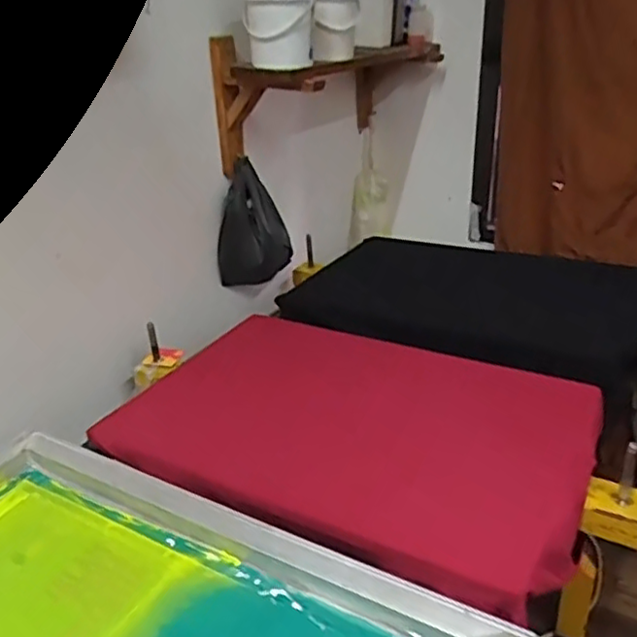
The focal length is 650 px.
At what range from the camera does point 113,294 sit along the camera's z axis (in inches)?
53.91

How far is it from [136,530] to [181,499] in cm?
5.9

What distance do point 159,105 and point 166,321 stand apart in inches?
17.56

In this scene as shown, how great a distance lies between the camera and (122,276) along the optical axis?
1365 millimetres

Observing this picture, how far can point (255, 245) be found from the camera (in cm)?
129.7

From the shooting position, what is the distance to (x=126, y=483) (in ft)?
2.508

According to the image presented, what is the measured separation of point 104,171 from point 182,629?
94.4 cm

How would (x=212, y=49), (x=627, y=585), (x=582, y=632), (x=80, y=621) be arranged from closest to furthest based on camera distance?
(x=80, y=621) < (x=212, y=49) < (x=582, y=632) < (x=627, y=585)

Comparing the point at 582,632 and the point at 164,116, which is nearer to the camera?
the point at 164,116

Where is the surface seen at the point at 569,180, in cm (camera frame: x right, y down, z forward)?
(56.1, -30.9, 145.9)

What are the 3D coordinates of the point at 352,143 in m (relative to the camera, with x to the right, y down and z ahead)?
(0.086, -0.450, 1.677)

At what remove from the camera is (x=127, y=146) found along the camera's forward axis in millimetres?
1285

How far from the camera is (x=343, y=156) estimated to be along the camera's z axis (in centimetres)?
167.5

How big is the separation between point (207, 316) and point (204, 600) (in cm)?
86.6

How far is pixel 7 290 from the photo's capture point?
4.196 ft

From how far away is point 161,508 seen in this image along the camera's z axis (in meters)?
0.729

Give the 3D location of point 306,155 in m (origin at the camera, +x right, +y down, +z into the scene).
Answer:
(-0.030, -0.399, 1.602)

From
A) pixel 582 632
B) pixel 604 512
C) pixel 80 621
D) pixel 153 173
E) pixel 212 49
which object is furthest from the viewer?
pixel 582 632

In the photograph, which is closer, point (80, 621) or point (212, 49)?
point (80, 621)

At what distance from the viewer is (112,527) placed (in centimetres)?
73.3

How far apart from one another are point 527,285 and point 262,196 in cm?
57.5

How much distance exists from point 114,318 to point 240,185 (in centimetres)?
39.5

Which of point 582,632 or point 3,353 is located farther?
point 582,632
